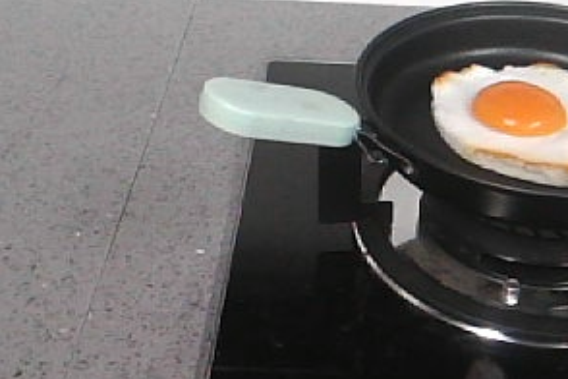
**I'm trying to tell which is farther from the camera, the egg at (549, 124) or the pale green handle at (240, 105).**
The egg

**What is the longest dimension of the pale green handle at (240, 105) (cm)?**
Approximately 6.2 cm

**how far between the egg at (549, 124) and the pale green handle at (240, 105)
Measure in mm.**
Approximately 149 mm

